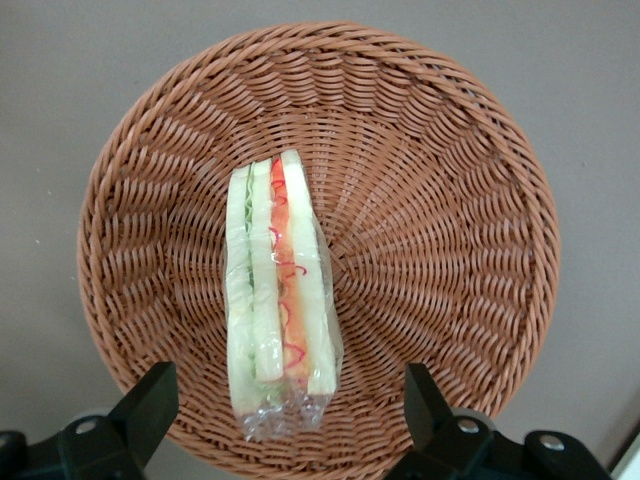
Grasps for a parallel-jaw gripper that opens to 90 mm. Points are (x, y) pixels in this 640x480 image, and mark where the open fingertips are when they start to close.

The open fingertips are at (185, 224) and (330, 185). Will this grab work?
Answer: No

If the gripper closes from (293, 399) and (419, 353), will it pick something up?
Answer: No

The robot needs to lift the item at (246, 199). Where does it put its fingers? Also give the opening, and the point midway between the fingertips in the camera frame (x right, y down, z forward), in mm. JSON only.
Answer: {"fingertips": [[209, 338], [350, 280]], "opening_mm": 79, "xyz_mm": [-22, 33, 196]}

